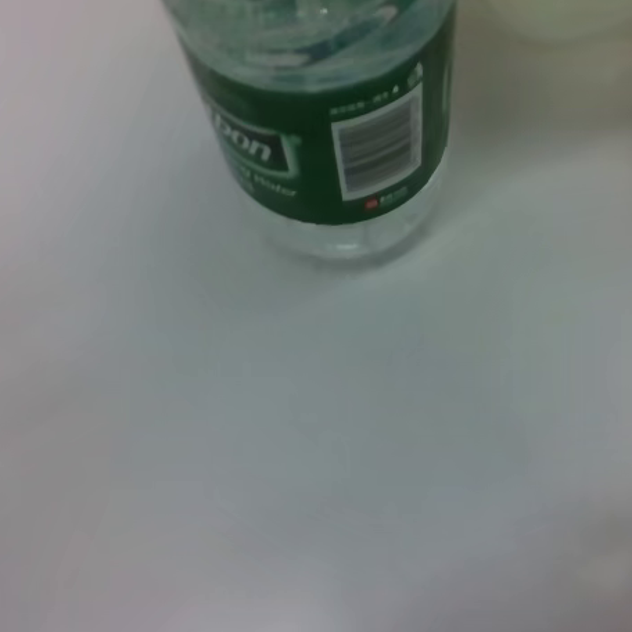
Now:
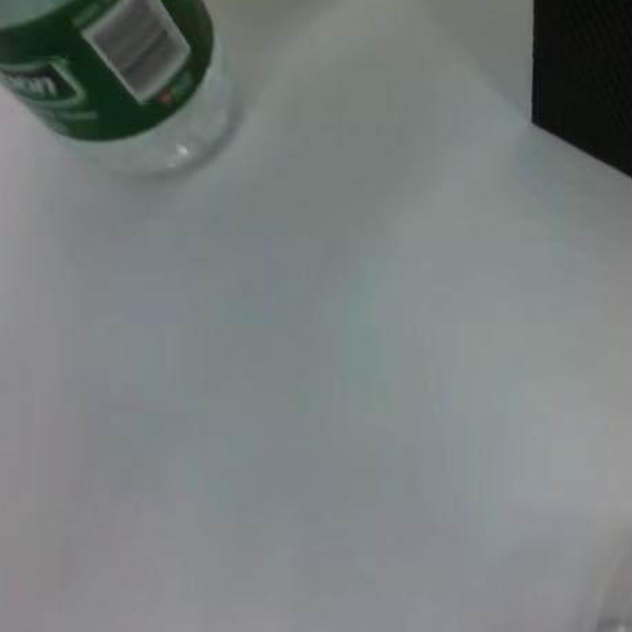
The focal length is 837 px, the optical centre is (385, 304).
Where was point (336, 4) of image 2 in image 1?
[569, 158]
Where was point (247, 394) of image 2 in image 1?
[315, 549]
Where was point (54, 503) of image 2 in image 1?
[60, 578]
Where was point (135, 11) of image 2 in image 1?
[394, 119]
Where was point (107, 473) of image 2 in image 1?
[130, 570]
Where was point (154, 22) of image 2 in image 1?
[405, 134]
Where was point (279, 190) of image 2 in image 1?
[434, 332]
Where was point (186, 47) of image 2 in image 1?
[417, 164]
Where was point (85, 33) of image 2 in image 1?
[334, 125]
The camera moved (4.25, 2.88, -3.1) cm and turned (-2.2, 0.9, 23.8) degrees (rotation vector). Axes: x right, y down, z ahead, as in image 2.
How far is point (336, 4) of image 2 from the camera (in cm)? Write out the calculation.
Match in image 1: (569, 158)
Lens distortion: small
Corrected for the turn = (569, 158) rotated by (2.2, -0.9, -23.8) degrees = (476, 66)
Shift in x = 476 - 336 = 140 px
Pixels from centre = 476 - 385 = 91 px
Depth = (focal length * move right - pixels from centre * move ahead) / shift = (837 * 4.25 - 91 * (-3.1)) / 140 = (3557.25 - (-282.1)) / 140 = 3839.35 / 140 = 27.4 cm
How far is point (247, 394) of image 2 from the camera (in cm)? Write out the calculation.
Match in image 1: (315, 549)
Lens distortion: small
Corrected for the turn = (315, 549) rotated by (2.2, -0.9, -23.8) degrees = (400, 525)
Shift in x = 400 - 247 = 153 px
Pixels from centre = 400 - 385 = 15 px
Depth = (focal length * move right - pixels from centre * move ahead) / shift = (837 * 4.25 - 15 * (-3.1)) / 153 = (3557.25 - (-46.5)) / 153 = 3603.75 / 153 = 23.6 cm
